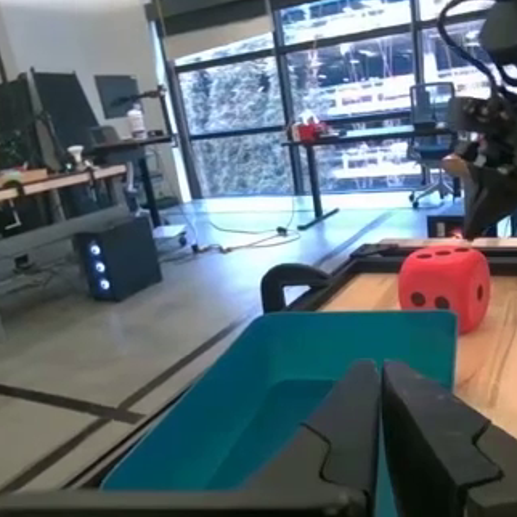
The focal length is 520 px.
Prompt: When the gripper slides sideways to push the red die near (445, 273), which side of the gripper leads, right or left, from the camera's view?
Response: right

Prompt: From the camera's view, which way would the red die near (445, 273) have to be slid to move it away from the gripper, right or left?
Response: right

